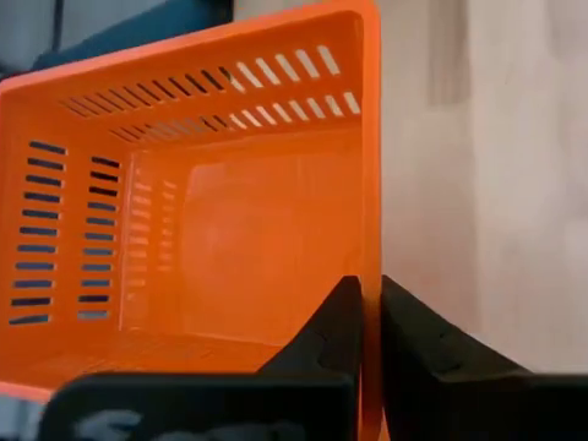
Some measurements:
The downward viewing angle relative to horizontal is 60°.
